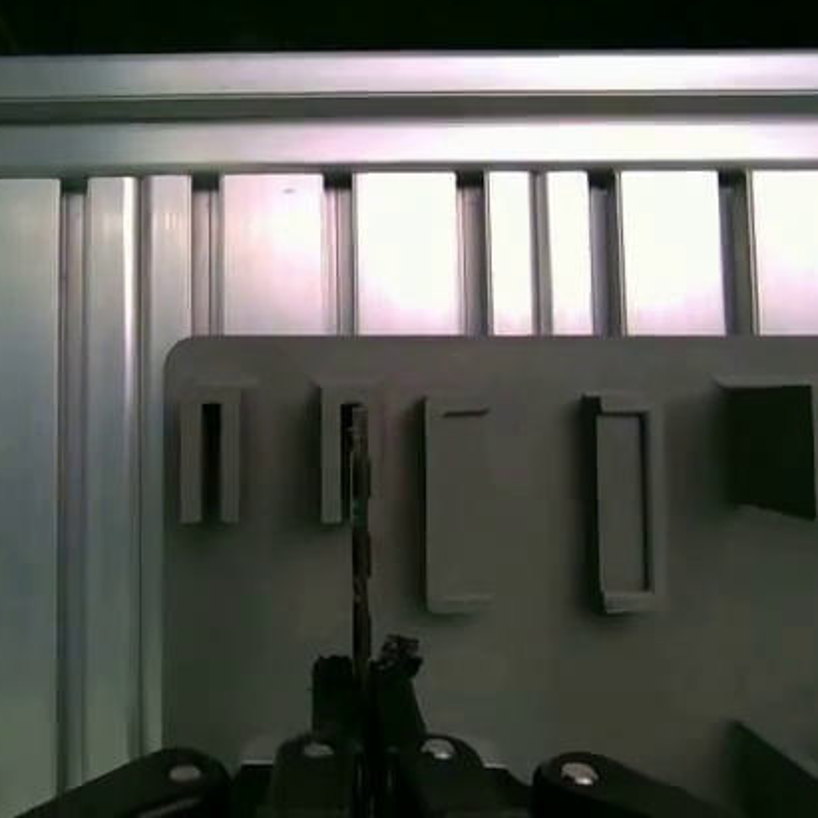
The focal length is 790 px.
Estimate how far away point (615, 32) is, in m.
1.040
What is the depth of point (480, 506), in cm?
21.5
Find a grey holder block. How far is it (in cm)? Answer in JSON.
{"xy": [625, 424], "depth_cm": 21.6}
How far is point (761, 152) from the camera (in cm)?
23.6
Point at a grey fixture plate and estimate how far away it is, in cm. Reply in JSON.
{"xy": [594, 600], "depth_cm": 22.2}
